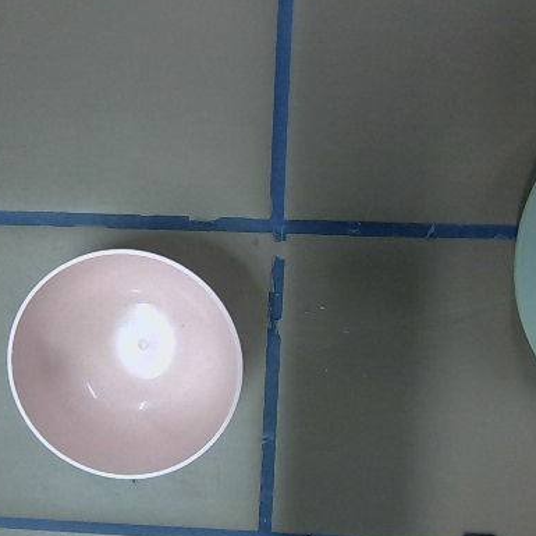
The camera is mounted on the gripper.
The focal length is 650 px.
What's the actual width across the pink bowl?
Options: 4.5 cm | 14.8 cm | 8.2 cm | 26.9 cm
Answer: 14.8 cm
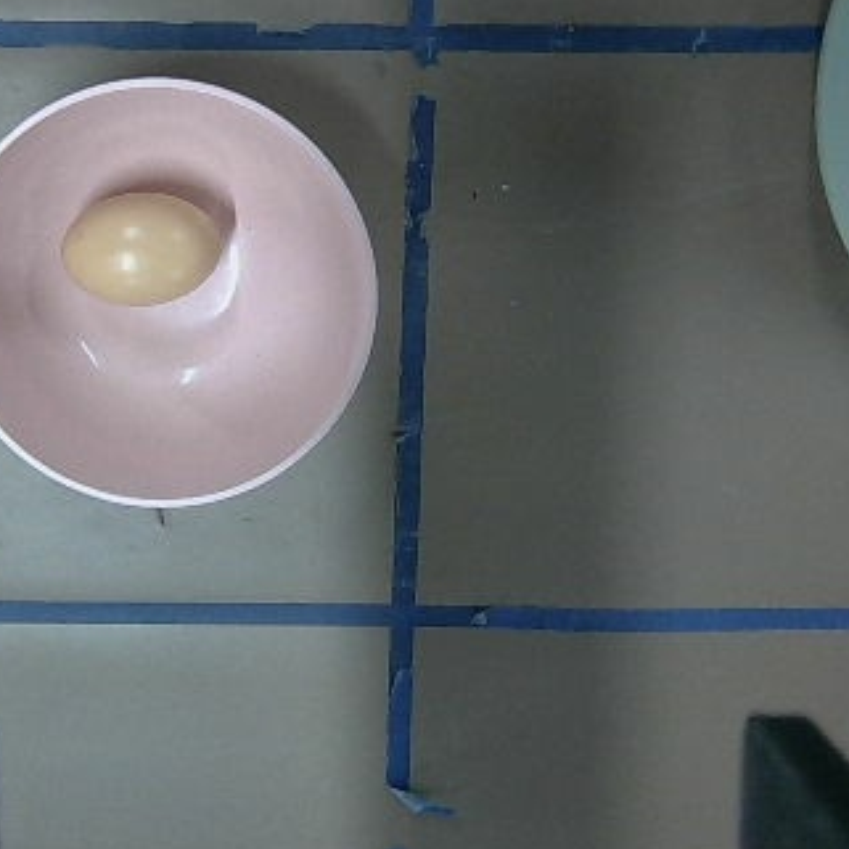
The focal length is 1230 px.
What's the actual width across the egg?
Options: 12.1 cm | 4.1 cm | 20.8 cm | 7.0 cm
Answer: 4.1 cm
